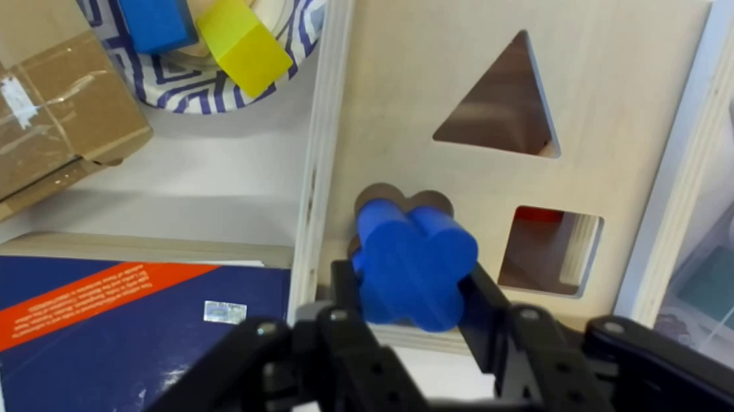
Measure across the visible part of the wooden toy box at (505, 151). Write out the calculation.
Real span ~ 14.0 cm
Edges: (311, 137), (702, 167)
Apparent span = sqrt((702 - 311)**2 + (167 - 137)**2) = 392 px
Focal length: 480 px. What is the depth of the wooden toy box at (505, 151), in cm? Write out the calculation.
Depth = focal length * real span / apparent span = 480 * 14.0 / 392 = 17.1 cm
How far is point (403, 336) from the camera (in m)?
0.197
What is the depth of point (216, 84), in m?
0.282
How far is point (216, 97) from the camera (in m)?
0.271
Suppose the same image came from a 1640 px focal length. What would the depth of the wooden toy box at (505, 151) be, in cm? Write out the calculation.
Depth = focal length * real span / apparent span = 1640 * 14.0 / 392 = 58.6 cm
